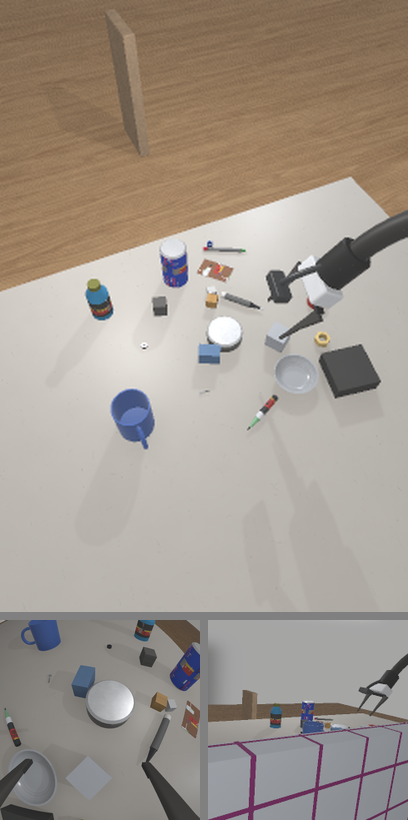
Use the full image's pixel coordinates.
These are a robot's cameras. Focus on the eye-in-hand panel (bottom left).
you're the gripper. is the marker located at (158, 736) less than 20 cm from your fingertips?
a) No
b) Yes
b

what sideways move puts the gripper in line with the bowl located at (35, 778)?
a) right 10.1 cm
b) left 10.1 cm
b

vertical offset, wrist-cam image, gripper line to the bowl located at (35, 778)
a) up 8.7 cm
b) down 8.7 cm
b

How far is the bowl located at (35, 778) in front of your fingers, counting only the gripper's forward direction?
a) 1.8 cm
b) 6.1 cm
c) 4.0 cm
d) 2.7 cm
b

